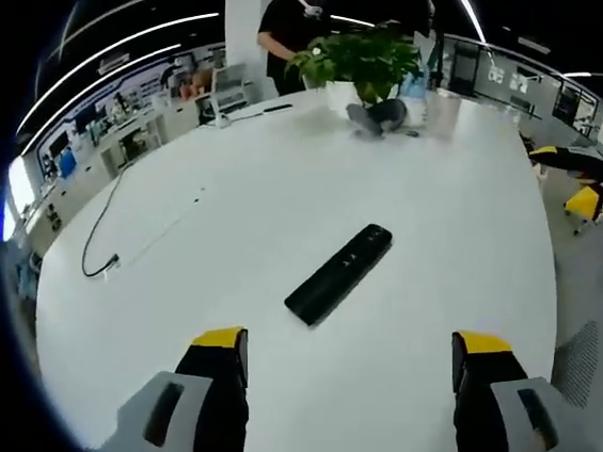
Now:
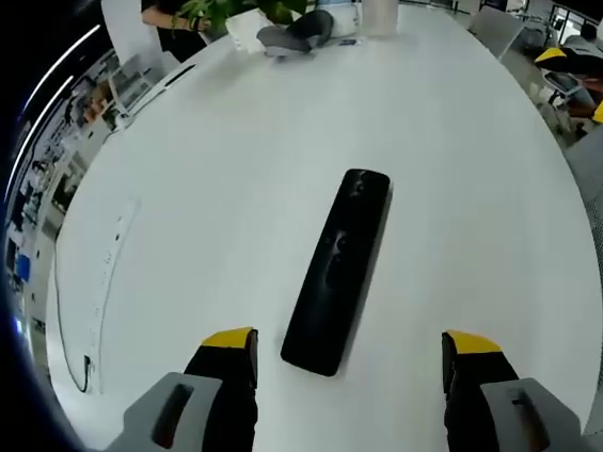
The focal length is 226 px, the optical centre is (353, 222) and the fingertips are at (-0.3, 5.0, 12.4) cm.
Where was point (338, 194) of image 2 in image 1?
[358, 235]
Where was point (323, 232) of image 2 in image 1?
[341, 250]
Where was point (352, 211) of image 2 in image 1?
[362, 245]
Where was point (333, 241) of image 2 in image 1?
[344, 256]
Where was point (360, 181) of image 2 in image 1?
[375, 232]
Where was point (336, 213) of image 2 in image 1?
[352, 243]
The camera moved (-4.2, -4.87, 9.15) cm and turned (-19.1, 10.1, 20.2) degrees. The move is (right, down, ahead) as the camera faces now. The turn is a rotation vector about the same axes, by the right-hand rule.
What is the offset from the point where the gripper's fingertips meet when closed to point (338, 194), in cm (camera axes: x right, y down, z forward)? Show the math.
In image 1: (358, 235)
Lens distortion: small
Without the rotation = (358, 235) rotated by (19.1, -10.1, -20.2) degrees = (308, 164)
Disparity in x = 308 - 338 = -30 px
Pixels from centre = 308 - 353 = -45 px
Depth = (focal length * move right - pixels from centre * move ahead) / disparity = (226 * (-4.2) - (-45) * 9.15) / (-30) = (-949.2 - (-411.75)) / (-30) = -537.45 / (-30) = 17.9 cm
Right of the camera = (x - centre x) * depth / focal length = (338 - 353) * 17.9 / 226 = -1.2 cm
Down from the camera = (y - centre y) * depth / focal length = (194 - 222) * 17.9 / 226 = -2.2 cm
From the fingertips = (right, down, depth) - fingertips = (-1.2, -2.2, 17.9) - (-0.3, 5.0, 12.4) = (-0.9, -7.2, 5.5) cm
Between the fingers? no
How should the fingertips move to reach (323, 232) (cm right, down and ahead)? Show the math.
In image 1: (341, 250)
Lens distortion: small
Without the rotation = (341, 250) rotated by (19.1, -10.1, -20.2) degrees = (298, 185)
Disparity in y = 185 - 232 = -47 px
Pixels from centre = 185 - 222 = -37 px
Depth = (focal length * move down - pixels from centre * move ahead) / disparity = (226 * (-4.87) - (-37) * 9.15) / (-47) = (-1100.62 - (-338.55)) / (-47) = -762.07 / (-47) = 16.2 cm
Right of the camera = (x - centre x) * depth / focal length = (323 - 353) * 16.2 / 226 = -2.2 cm
Down from the camera = (y - centre y) * depth / focal length = (232 - 222) * 16.2 / 226 = 0.7 cm
From the fingertips = (right, down, depth) - fingertips = (-2.2, 0.7, 16.2) - (-0.3, 5.0, 12.4) = (-1.9, -4.3, 3.8) cm
Between the fingers? no
